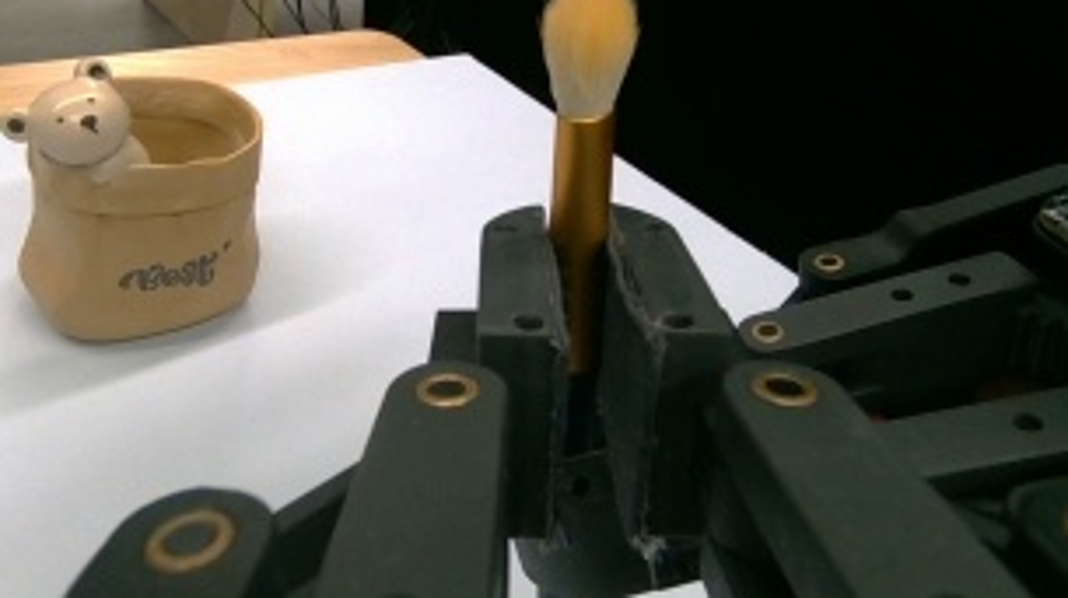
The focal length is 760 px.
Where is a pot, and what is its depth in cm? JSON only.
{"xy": [138, 229], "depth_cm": 25.5}
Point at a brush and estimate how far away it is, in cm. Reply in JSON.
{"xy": [583, 183], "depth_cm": 9.5}
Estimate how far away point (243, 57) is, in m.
0.539
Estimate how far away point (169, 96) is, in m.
0.297
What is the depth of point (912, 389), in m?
0.131
